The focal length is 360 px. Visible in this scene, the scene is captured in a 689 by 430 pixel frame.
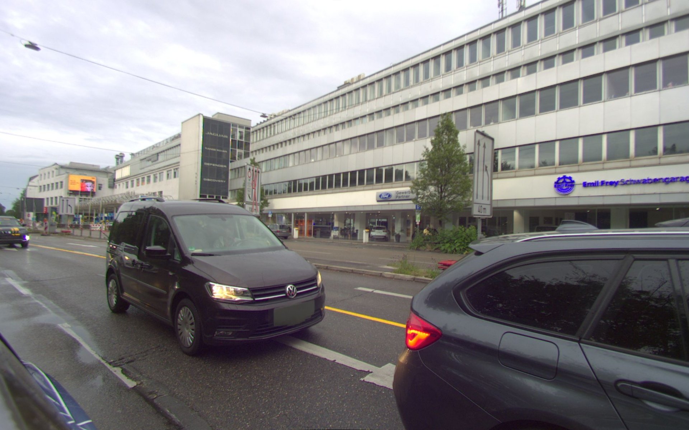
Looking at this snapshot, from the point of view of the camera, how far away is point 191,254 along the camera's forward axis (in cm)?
421

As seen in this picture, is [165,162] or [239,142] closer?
[239,142]

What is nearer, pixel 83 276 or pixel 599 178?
pixel 83 276

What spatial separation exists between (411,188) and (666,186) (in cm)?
1372

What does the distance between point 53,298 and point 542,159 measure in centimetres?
3050

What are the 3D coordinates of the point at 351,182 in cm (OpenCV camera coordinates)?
(161, -398, 4633)

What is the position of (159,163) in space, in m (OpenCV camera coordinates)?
(-36.77, -9.95, 73.44)

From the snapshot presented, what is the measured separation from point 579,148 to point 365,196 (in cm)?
1794

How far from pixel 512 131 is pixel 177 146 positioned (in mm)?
58929

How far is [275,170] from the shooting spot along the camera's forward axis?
5038 centimetres

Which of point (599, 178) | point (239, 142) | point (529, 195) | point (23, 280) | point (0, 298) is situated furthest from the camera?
point (239, 142)

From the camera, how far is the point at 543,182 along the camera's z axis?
23.0 metres

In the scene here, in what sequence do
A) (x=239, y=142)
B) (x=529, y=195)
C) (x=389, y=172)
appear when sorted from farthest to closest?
(x=239, y=142), (x=389, y=172), (x=529, y=195)

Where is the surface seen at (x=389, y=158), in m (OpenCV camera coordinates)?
(4.65, -5.02, 33.38)

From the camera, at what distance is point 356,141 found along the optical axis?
37.1 m

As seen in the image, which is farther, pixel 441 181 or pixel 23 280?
pixel 441 181

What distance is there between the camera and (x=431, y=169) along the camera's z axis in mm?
24724

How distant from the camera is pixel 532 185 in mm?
23548

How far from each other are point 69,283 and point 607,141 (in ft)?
84.5

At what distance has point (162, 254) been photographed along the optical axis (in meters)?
4.27

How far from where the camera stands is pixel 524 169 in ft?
79.7

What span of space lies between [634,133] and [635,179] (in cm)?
250

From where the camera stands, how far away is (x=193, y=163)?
59.8 m
